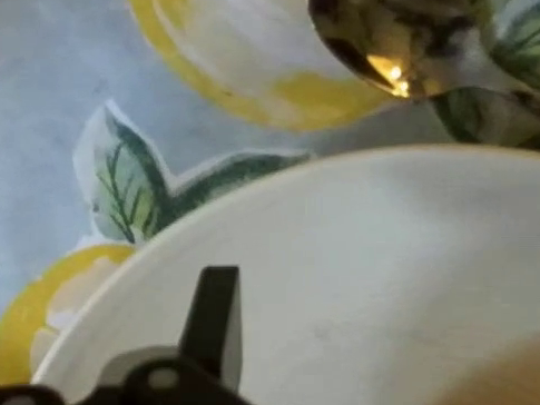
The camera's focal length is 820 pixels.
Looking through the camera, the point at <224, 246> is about 184 millimetres away.
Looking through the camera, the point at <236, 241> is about 184 millimetres away.
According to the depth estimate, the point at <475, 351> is 201 millimetres from the camera.
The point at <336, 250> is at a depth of 189 millimetres.
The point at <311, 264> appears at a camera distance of 191 millimetres.
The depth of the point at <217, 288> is 146 millimetres.
